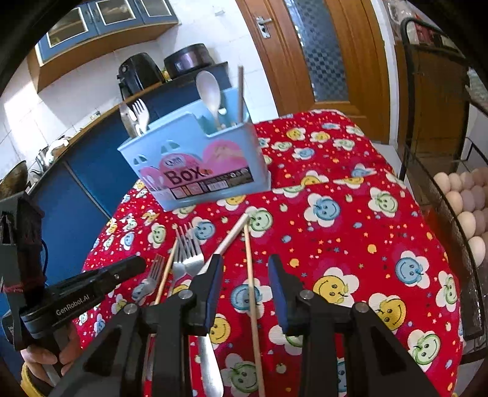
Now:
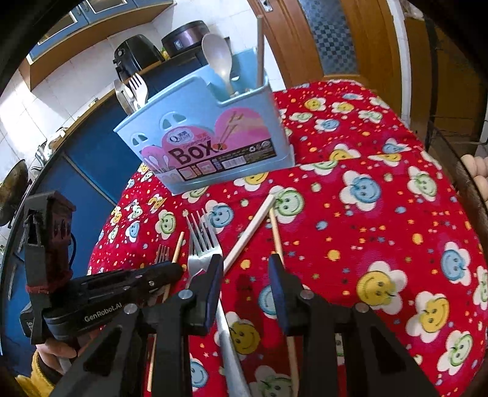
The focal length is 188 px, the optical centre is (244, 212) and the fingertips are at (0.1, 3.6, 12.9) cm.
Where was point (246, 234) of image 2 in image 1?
[223, 245]
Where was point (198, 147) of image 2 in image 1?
[188, 171]
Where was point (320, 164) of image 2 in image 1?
[289, 188]
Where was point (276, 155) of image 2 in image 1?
[253, 181]
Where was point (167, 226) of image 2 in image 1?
[158, 237]
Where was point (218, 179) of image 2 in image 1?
[204, 199]
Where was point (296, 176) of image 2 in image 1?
[268, 198]
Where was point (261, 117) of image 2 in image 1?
[241, 149]
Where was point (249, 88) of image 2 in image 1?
[233, 122]
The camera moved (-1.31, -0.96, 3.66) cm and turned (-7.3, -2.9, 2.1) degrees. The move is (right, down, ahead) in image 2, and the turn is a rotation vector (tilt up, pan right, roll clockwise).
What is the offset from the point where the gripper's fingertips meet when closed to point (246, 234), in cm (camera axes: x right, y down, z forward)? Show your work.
In image 1: (223, 245)
Lens distortion: too large to triangulate
Estimated depth ≈ 16.6 cm
Right of the camera = (x − centre x) × depth / focal length = (246 − 244) × 16.6 / 188 = 0.2 cm
Down from the camera = (y − centre y) × depth / focal length = (234 − 212) × 16.6 / 188 = 1.9 cm
Offset = (right, down, depth) − fingertips = (0.2, 1.9, 16.6) − (0.1, 3.6, 12.9) = (0.1, -1.7, 3.7) cm
Between the fingers? no
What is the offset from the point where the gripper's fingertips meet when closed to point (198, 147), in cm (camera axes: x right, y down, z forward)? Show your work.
In image 1: (188, 171)
Lens distortion: small
Without the rotation = (188, 171) rotated by (7.3, 2.9, -2.1) degrees = (194, 148)
Shift in x = 194 − 198 = -4 px, too small to triangulate
Estimated depth ≈ 18.9 cm
Right of the camera ≈ -5.0 cm
Down from the camera ≈ -6.9 cm
Offset = (right, down, depth) − fingertips = (-5.0, -6.9, 18.9) − (0.1, 3.6, 12.9) = (-5.1, -10.5, 6.0) cm
Between the fingers? no
